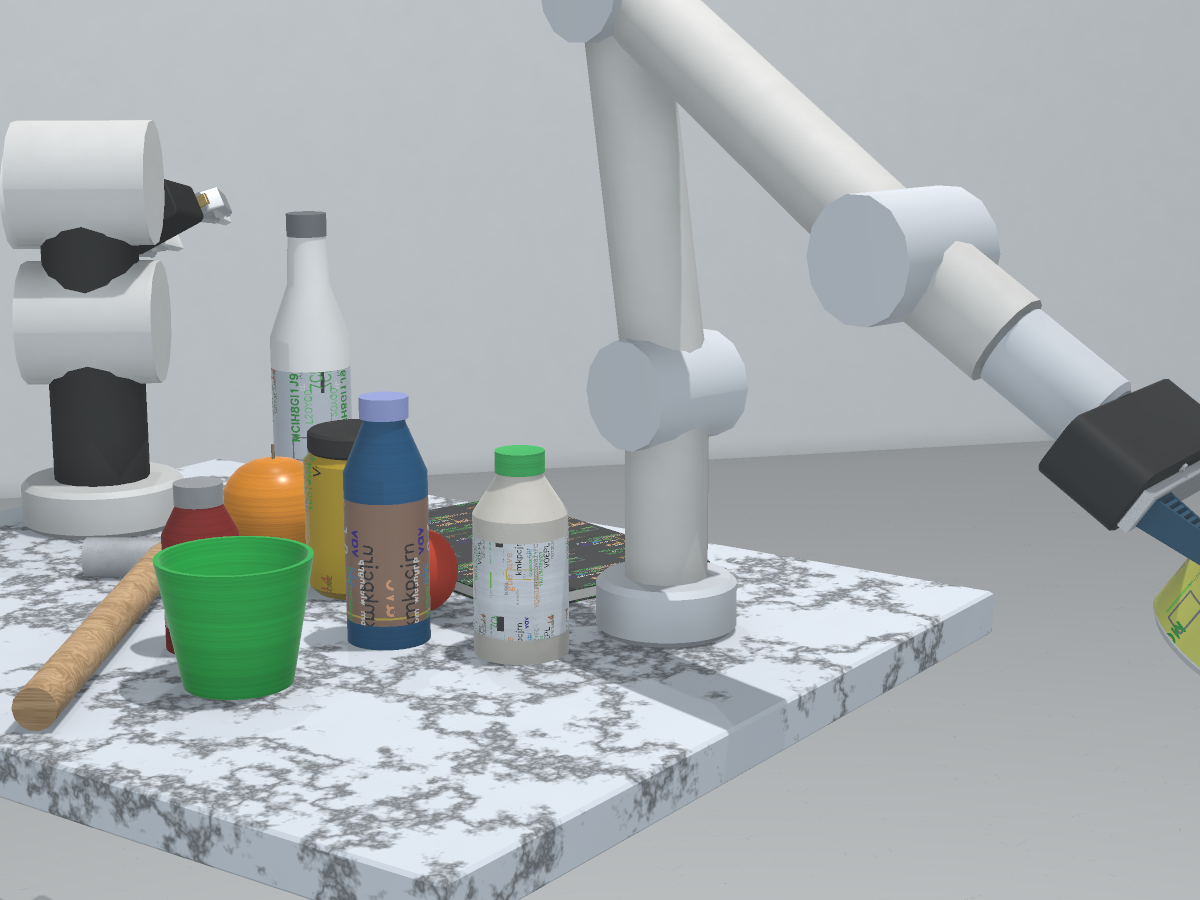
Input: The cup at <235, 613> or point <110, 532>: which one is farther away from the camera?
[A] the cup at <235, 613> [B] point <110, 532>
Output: [B]
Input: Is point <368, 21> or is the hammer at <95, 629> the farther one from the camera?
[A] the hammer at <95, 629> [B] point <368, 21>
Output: [B]
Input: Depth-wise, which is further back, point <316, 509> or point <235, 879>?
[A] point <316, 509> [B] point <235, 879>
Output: [B]
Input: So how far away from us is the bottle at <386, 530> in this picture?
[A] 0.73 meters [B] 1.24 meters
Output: [B]
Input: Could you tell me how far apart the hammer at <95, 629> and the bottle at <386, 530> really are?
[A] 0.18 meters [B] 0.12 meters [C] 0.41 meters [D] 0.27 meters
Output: [A]
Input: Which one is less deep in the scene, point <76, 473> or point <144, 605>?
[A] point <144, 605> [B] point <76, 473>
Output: [A]
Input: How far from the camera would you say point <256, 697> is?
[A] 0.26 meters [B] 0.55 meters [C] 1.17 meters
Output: [C]
